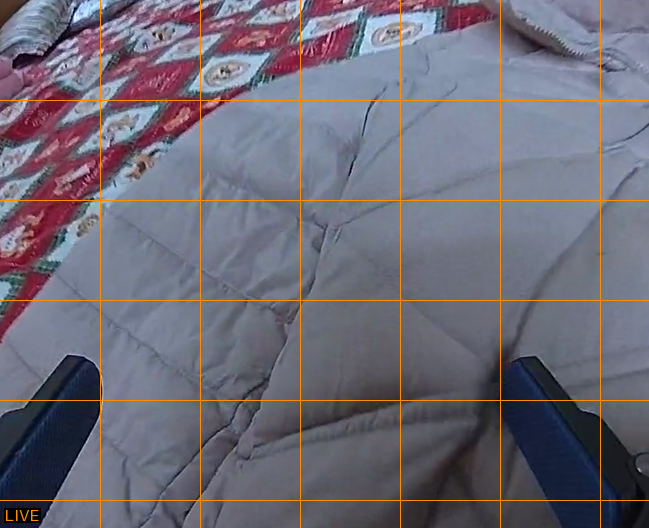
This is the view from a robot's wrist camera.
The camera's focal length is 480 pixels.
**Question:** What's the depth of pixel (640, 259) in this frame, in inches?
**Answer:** 5.0 inches

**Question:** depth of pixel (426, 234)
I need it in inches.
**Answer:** 6.2 inches

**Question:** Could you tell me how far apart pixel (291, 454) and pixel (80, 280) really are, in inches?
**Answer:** 6.6 inches

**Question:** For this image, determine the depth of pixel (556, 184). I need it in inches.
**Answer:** 6.1 inches

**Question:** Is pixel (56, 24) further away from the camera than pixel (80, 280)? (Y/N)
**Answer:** Y

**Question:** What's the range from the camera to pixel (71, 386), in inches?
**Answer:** 3.6 inches

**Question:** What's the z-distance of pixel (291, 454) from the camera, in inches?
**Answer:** 5.2 inches

